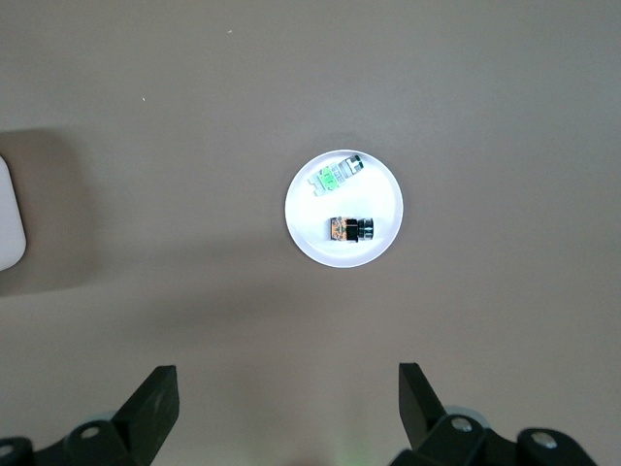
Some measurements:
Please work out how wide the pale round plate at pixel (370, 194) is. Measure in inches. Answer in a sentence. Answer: The real-world width of the pale round plate at pixel (370, 194) is close to 7.2 in.
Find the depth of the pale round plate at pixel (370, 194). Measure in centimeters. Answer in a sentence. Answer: The camera sees the pale round plate at pixel (370, 194) at a depth of 59.8 cm.
